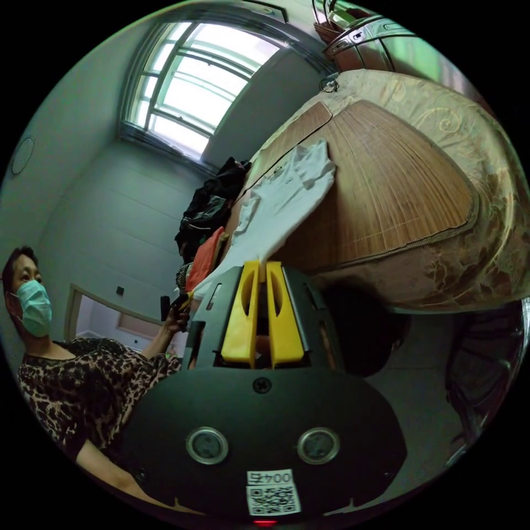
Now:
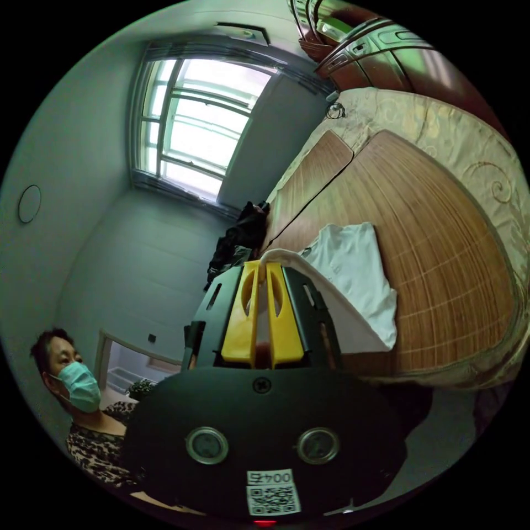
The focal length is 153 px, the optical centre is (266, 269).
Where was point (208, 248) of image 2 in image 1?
[185, 202]
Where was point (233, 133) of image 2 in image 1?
[228, 95]
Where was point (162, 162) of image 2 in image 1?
[152, 115]
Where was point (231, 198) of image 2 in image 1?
[215, 157]
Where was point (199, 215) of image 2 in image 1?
[180, 171]
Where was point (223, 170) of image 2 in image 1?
[211, 129]
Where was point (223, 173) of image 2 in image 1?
[211, 132]
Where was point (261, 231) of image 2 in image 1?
[238, 184]
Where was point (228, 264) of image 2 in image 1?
[201, 212]
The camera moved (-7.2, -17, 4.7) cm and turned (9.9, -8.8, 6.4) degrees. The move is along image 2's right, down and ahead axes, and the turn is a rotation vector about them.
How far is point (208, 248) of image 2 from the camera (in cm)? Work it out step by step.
Same point in image 1: (185, 202)
Lens distortion: too large to triangulate
Depth by eye ≈ 260.6 cm
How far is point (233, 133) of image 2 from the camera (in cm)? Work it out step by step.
Same point in image 1: (228, 95)
Lens distortion: too large to triangulate
Depth by eye ≈ 180.7 cm
